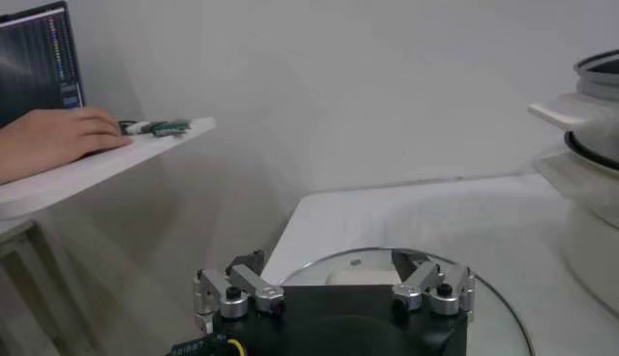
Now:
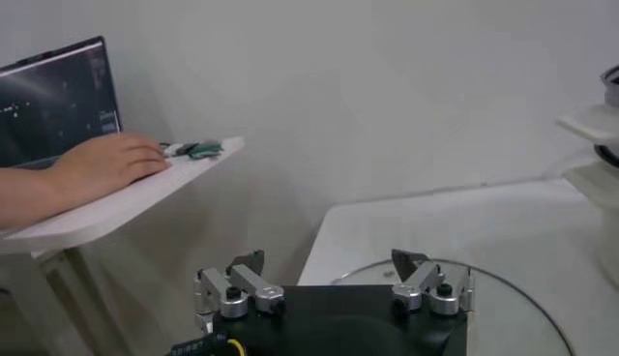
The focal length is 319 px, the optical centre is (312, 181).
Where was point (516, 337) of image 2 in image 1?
[477, 330]
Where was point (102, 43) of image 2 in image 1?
[64, 9]
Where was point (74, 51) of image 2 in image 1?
[34, 16]
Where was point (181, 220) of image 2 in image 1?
[151, 204]
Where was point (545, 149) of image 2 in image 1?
[521, 144]
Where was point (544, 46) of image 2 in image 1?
[524, 39]
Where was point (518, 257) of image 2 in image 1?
[487, 250]
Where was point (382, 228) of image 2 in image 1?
[354, 218]
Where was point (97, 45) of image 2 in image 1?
[58, 11]
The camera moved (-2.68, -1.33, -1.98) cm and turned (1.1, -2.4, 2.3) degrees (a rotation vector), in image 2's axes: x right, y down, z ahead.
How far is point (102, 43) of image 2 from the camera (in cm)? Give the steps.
In image 1: (64, 9)
Lens distortion: small
With the camera's turn undone = (64, 9) rotated by (-1.1, 2.4, -2.3) degrees = (81, 31)
Shift in x = 81 - 102 = -21 px
Pixels from centre = 81 - 312 = -231 px
Depth = (focal length * move right - pixels from centre * move ahead) / shift = (319 * (-2.68) - (-231) * (-1.98)) / (-21) = (-854.92 - 457.38) / (-21) = -1312.3 / (-21) = 62.5 cm
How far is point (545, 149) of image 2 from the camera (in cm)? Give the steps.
In image 1: (521, 144)
Lens distortion: small
With the camera's turn undone = (521, 144) rotated by (-1.1, 2.4, -2.3) degrees = (539, 140)
Shift in y = 140 - 149 = -9 px, too small to triangulate
Depth by eye ~ 58.2 cm
